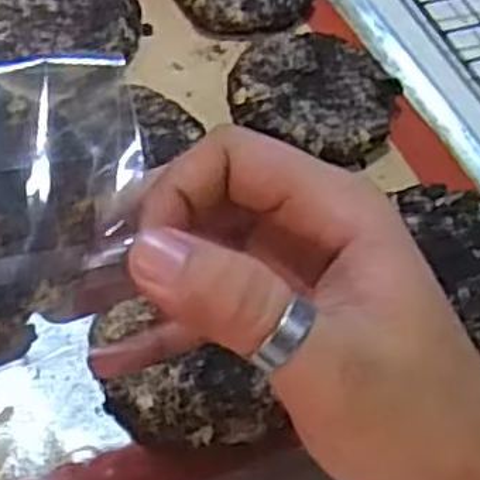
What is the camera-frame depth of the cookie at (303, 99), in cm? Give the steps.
Edges: (231, 68), (390, 134)
Actual span parallel to the image plane ≈ 8.4 cm
Span in pixels = √((390 − 231)² + (134 − 68)²) = 172 px
Focal length ≈ 890 px
Depth = focal length × actual span ÷ span in pixels = 890 × 8.4 ÷ 172 = 43.5 cm
